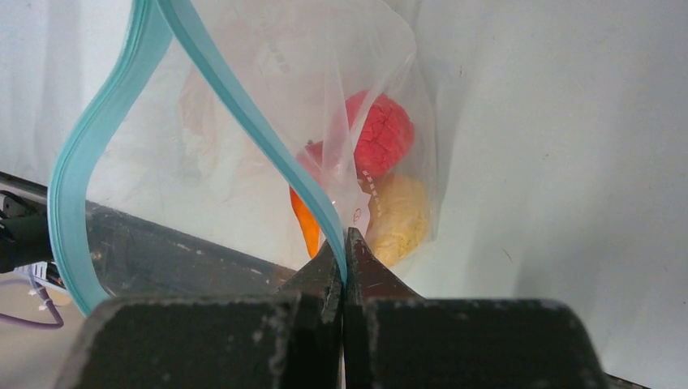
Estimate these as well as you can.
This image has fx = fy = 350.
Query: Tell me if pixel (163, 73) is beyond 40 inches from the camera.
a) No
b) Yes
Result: a
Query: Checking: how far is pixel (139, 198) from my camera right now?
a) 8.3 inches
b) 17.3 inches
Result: b
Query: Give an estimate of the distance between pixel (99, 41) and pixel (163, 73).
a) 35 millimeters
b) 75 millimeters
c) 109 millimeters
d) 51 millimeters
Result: c
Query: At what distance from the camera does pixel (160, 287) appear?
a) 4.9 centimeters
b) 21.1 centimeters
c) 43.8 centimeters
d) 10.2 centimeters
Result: c
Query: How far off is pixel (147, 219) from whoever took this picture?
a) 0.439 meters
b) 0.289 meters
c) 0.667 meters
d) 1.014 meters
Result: a
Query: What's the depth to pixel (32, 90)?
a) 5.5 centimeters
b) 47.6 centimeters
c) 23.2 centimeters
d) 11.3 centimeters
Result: b
